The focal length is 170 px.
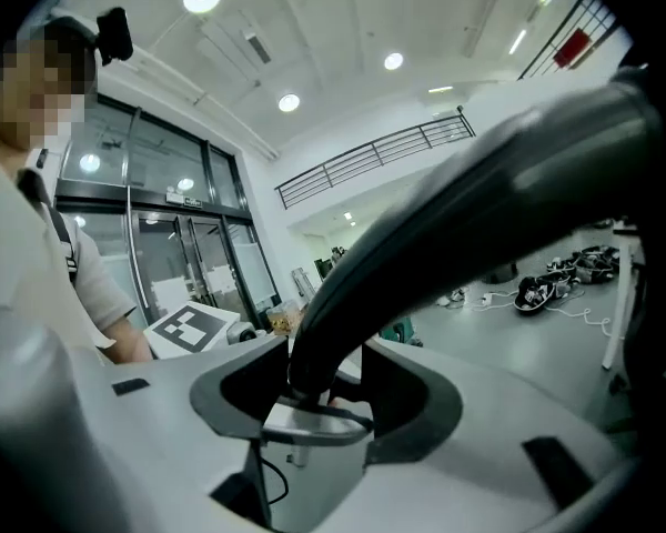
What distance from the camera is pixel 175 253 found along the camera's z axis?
1768 millimetres

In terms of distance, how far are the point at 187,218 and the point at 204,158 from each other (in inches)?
71.54

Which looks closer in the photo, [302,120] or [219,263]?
[219,263]

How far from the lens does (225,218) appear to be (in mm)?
2907

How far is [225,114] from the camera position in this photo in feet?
8.128

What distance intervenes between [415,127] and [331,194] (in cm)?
323.7

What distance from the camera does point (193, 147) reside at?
242.2 centimetres

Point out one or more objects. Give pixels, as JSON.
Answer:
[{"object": "black bend", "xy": [439, 224]}]

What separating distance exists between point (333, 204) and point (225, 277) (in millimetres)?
3270

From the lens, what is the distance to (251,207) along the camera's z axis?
12.033 ft

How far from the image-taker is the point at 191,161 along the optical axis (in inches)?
93.06

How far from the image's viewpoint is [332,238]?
8.908m

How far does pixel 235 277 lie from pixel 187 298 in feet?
3.436

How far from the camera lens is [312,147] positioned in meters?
4.458

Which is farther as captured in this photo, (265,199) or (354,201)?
(354,201)

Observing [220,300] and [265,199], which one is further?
[265,199]

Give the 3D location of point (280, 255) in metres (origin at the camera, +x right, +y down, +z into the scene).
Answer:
(-1.280, -0.252, 3.949)

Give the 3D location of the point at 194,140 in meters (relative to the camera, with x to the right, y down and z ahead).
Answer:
(-2.978, -2.733, 2.399)
